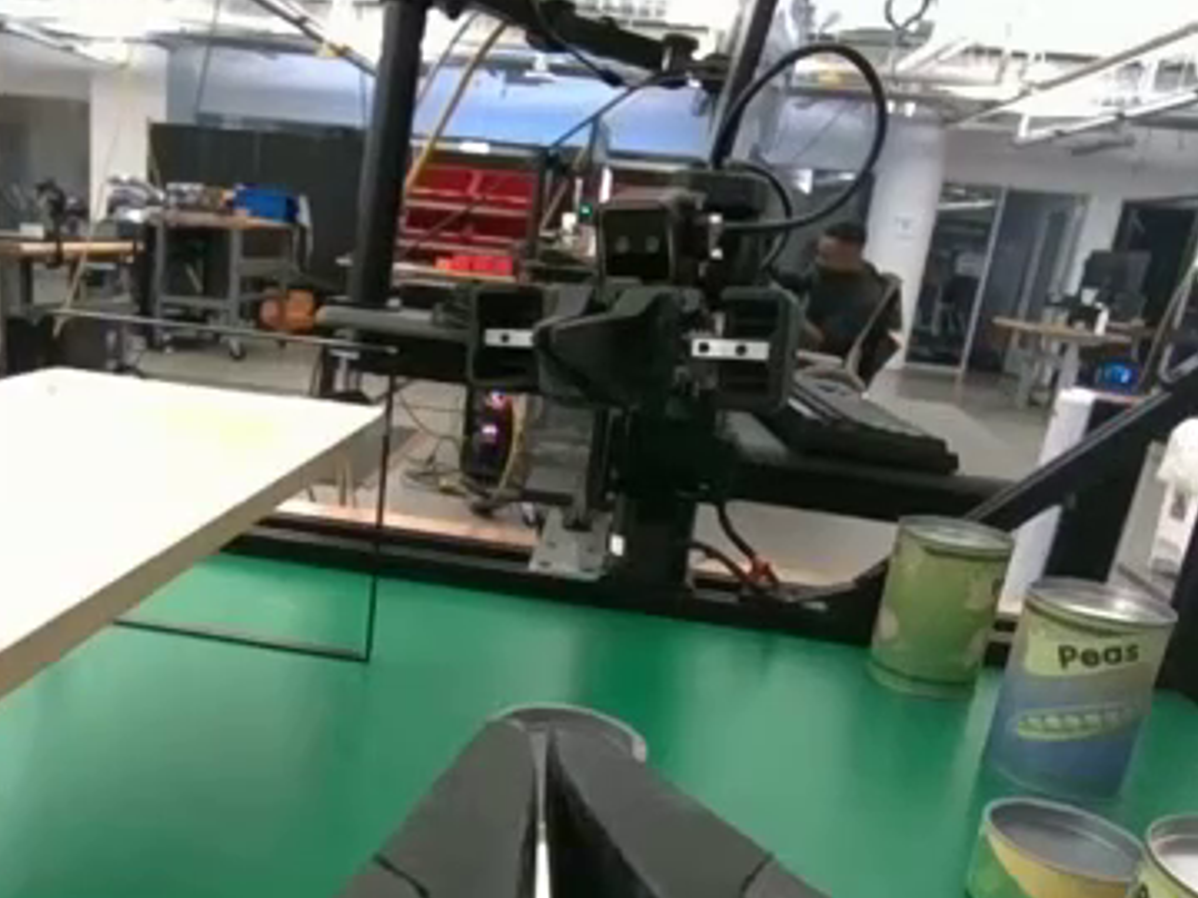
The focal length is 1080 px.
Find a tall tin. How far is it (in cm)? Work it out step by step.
Location: (946, 553)
Endpoints: (886, 593), (992, 620)
Size in the image = sqrt((992 - 886)^2 + (620 - 593)^2) = 109 px
Real size ≈ 6.1 cm
Depth = focal length * real size / size in the image = 1080 * 6.1 / 109 = 60.4 cm
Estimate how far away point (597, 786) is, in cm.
8.7
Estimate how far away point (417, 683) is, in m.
0.602
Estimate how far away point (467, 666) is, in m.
0.630
